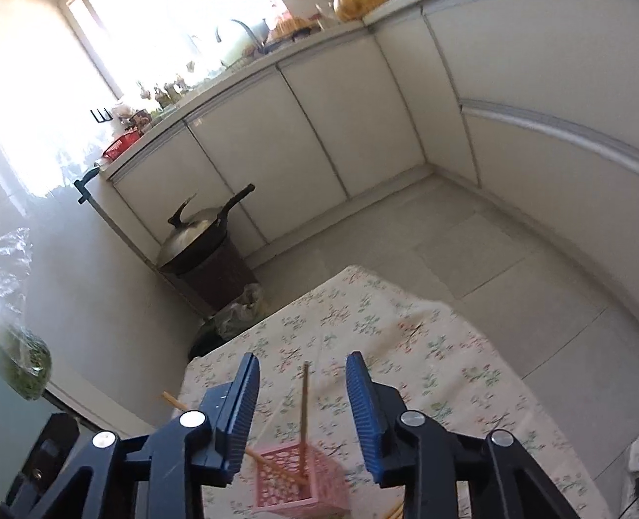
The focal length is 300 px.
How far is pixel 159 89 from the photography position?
4.369 ft

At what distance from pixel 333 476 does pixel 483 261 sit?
0.763 m

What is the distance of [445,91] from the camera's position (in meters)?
0.808

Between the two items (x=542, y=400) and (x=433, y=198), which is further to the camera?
(x=433, y=198)

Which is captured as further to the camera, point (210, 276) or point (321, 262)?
point (321, 262)

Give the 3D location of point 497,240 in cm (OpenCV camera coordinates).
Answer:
(57.0, -7.4, 85.4)

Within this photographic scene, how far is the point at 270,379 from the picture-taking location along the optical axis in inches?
19.25

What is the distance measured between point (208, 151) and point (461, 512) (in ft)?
4.065

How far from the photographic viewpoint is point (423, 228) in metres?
1.073

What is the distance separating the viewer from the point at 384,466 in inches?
2.47

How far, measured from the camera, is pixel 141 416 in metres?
0.627

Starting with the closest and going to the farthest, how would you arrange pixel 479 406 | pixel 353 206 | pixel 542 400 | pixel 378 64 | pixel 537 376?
pixel 479 406, pixel 542 400, pixel 537 376, pixel 378 64, pixel 353 206

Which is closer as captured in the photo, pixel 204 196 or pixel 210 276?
pixel 210 276

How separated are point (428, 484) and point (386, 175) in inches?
52.30

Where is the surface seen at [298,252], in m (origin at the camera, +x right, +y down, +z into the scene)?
(-0.092, -0.030, 1.334)

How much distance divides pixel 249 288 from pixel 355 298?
60.0 centimetres

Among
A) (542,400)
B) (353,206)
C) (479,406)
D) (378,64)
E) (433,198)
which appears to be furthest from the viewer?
(353,206)

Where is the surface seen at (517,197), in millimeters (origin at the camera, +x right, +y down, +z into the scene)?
(596, -200, 761)

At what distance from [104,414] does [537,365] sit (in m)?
0.917

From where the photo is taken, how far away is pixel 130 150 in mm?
962

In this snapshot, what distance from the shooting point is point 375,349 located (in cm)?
44.6

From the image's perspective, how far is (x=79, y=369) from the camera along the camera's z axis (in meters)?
0.508

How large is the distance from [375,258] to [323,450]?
78.6 centimetres
